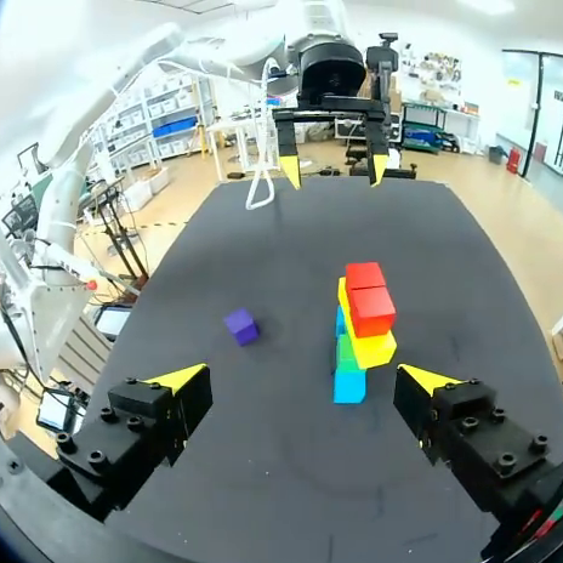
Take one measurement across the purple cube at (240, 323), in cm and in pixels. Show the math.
True size ≈ 4.4 cm
Endpoints: (234, 311), (250, 342)
Size in the image = √((250 - 234)² + (342 - 311)²) = 35 px
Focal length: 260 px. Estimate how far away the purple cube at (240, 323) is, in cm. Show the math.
Depth = focal length × true size / size in the image = 260 × 4.4 / 35 = 32.7 cm
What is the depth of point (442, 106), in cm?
314.4
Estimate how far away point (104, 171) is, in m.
0.934
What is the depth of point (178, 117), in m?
3.309
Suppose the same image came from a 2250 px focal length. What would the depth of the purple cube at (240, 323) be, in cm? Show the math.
Depth = focal length × true size / size in the image = 2250 × 4.4 / 35 = 282.9 cm
